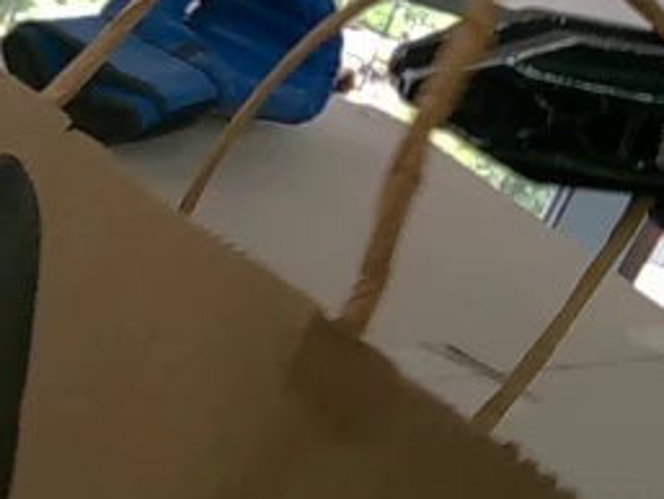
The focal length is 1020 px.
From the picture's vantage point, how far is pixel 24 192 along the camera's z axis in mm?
96

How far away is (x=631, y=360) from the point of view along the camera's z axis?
63.3 centimetres

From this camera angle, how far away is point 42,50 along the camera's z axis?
585 mm

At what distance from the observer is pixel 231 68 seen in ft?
2.197
